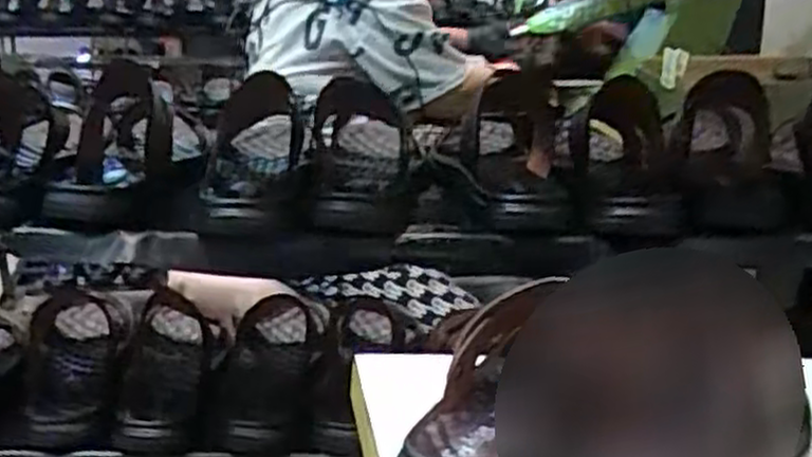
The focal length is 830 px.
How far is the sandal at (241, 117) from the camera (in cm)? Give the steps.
Edges: (274, 72), (241, 205)
True span ≈ 13.1 cm
Span in the image = √((274 - 241)² + (205 - 72)²) = 137 px
Distance = focal length × true span / span in the image = 830 × 13.1 / 137 = 79.4 cm
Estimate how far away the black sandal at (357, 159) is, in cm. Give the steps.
Edges: (365, 81), (359, 234)
True span ≈ 15.1 cm
Span in the image = √((365 - 359)² + (234 - 81)²) = 153 px
Distance = focal length × true span / span in the image = 830 × 15.1 / 153 = 81.9 cm
